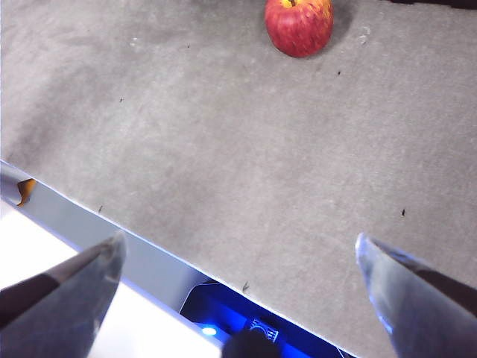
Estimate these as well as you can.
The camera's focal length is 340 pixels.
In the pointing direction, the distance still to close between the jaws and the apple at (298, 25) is 0.26 m.
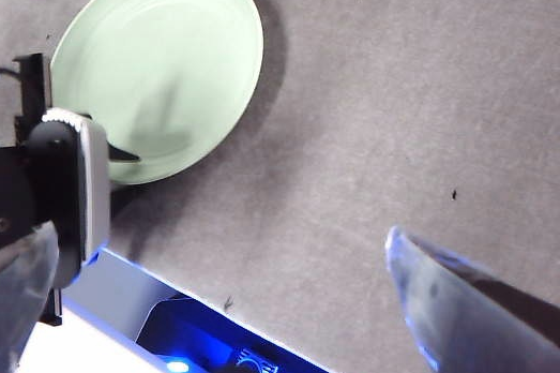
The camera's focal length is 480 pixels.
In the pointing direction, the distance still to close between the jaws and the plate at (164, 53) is 0.31 m.
